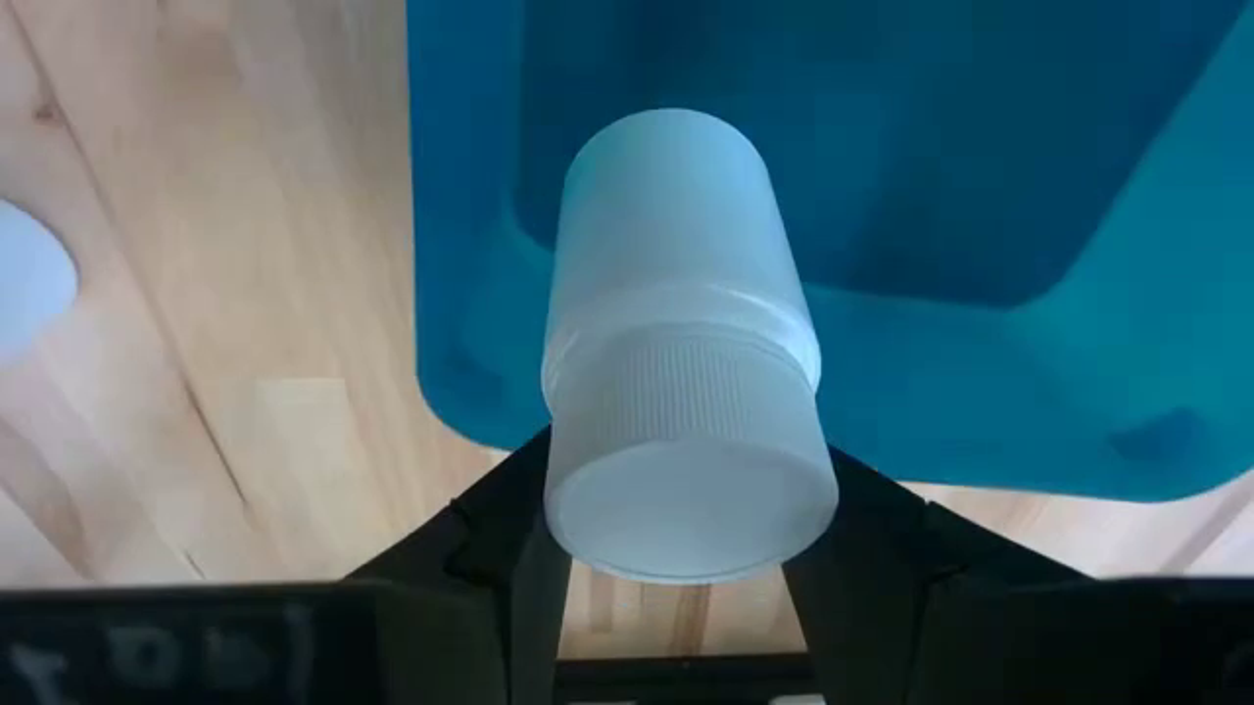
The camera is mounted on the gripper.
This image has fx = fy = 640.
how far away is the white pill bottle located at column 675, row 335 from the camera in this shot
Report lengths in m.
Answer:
0.080
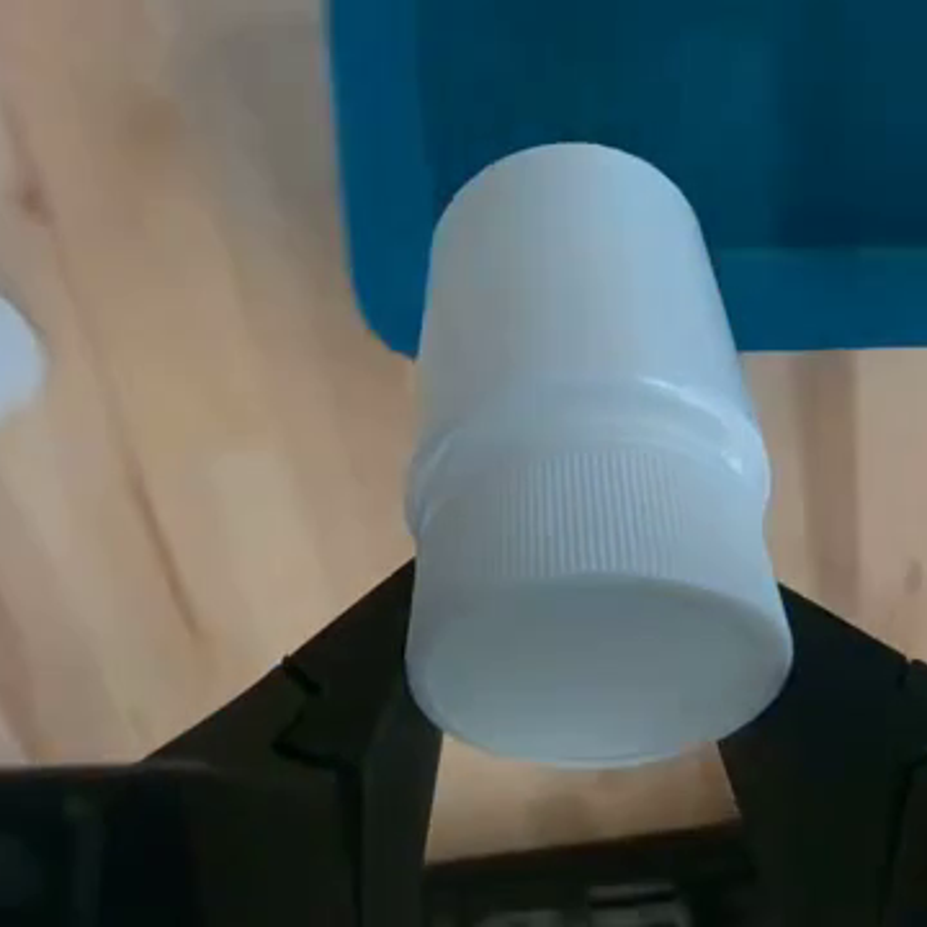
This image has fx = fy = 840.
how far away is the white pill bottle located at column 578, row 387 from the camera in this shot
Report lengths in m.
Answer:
0.081
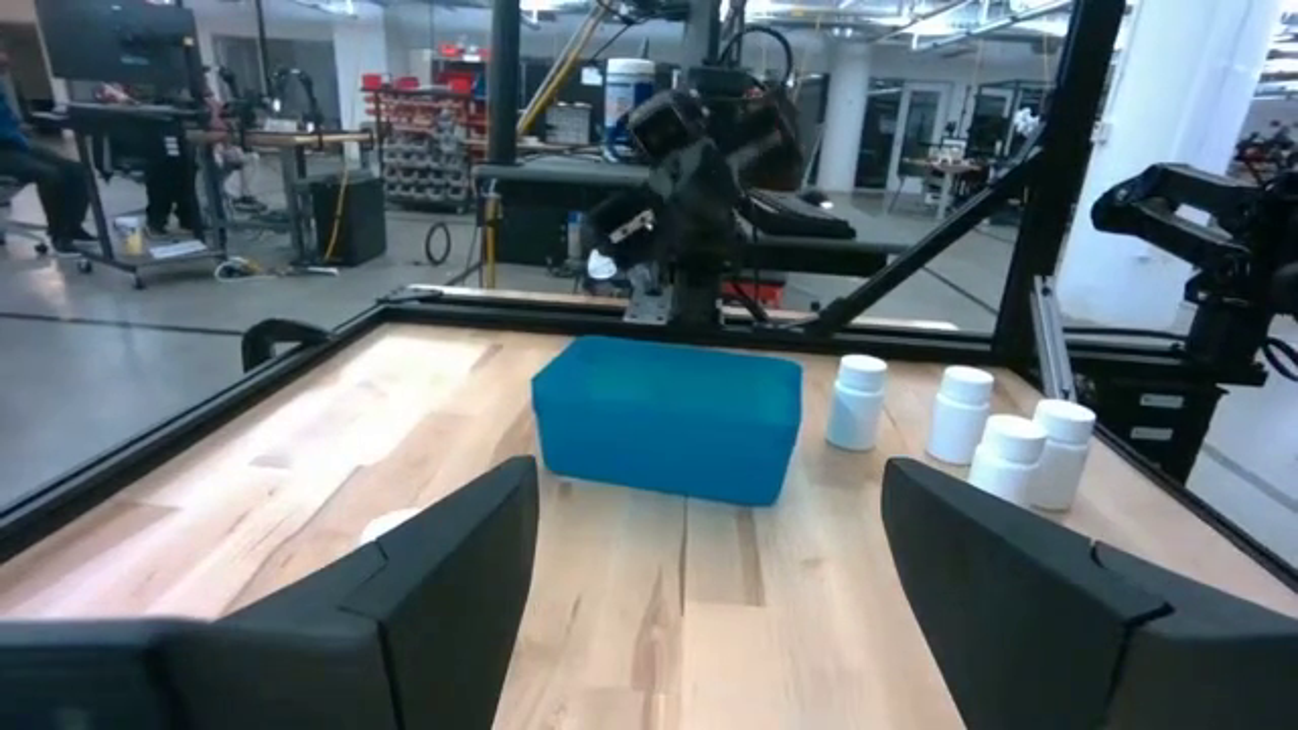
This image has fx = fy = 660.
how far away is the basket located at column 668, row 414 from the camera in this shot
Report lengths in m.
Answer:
0.449
